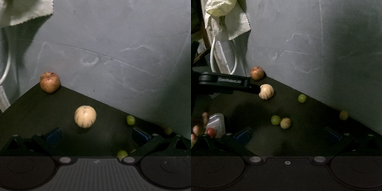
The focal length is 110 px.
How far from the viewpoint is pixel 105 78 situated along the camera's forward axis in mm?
284

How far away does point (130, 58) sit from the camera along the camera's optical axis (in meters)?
0.230

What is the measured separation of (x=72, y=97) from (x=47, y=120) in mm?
106

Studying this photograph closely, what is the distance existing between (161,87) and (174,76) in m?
0.044

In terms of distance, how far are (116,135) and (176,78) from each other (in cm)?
20.5

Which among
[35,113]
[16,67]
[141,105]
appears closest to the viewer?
[35,113]

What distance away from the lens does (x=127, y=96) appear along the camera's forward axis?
28.9 centimetres

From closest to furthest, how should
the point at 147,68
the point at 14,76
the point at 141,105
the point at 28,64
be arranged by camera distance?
the point at 147,68, the point at 141,105, the point at 28,64, the point at 14,76

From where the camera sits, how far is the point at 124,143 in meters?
0.237

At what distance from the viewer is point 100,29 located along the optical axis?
0.703 ft

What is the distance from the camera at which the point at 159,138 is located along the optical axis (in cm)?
8.7

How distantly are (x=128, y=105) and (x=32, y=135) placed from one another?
0.267 meters

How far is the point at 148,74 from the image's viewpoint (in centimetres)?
23.2

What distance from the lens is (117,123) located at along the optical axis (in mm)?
283

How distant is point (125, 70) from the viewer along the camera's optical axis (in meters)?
0.251

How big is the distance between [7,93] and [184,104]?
755 mm

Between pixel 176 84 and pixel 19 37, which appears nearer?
pixel 176 84

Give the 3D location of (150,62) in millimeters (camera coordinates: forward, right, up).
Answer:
(215, 122, 76)

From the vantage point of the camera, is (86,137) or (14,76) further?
(14,76)

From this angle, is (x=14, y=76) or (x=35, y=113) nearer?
(x=35, y=113)

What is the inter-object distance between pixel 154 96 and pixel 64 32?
29.1 cm

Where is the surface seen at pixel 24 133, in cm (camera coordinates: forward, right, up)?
(20.1, -16.6, -8.7)

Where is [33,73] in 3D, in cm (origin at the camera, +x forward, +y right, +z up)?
(38.1, -24.6, 9.0)
